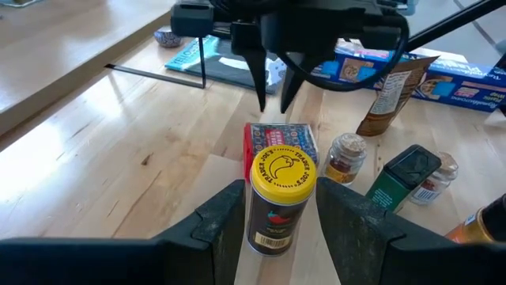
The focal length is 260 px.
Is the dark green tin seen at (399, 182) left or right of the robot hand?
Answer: right
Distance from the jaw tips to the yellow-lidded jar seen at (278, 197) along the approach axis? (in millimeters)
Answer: ~58 mm
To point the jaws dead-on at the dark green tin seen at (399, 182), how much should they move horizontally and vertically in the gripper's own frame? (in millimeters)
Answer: 120 mm right, 55 mm down
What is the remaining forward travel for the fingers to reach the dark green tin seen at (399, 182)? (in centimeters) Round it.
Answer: ~11 cm
